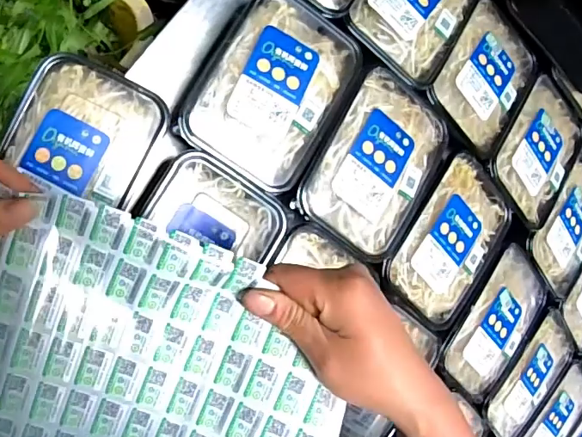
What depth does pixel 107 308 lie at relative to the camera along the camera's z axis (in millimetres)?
284

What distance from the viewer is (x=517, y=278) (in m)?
0.631

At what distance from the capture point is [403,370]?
29.0 cm

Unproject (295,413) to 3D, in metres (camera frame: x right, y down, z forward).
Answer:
(0.007, 0.113, 0.302)

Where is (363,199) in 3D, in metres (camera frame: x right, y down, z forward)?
(0.073, -0.021, 0.526)

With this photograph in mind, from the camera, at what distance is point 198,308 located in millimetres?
300

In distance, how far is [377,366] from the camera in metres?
0.284

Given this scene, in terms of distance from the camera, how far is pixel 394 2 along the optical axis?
51.9 centimetres

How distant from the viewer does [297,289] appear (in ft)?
0.974

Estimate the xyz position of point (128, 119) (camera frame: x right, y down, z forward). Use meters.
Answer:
(-0.135, -0.088, 0.440)

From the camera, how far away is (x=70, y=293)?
0.891 feet

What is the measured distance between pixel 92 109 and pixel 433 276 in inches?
15.28

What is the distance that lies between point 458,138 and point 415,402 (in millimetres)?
354

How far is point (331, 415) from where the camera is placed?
305 mm
